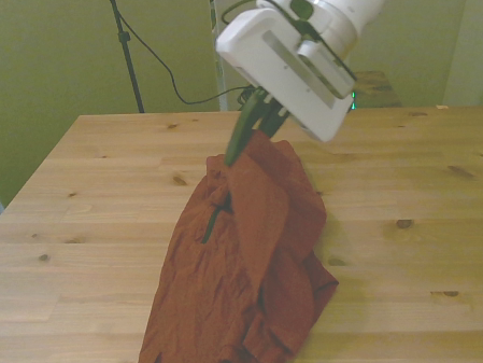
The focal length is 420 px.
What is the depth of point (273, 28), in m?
0.478
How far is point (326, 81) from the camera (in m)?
0.532
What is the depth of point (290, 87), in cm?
50.8
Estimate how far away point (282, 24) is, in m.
0.473
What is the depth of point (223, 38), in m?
0.458
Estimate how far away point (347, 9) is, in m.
0.497
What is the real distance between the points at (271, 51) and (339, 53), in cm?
8.5
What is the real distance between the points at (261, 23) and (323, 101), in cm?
13.2
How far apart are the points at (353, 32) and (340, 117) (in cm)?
11.2
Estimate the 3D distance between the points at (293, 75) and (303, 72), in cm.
1.8
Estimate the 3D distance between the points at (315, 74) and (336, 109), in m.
0.058
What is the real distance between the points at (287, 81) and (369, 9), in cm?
13.7
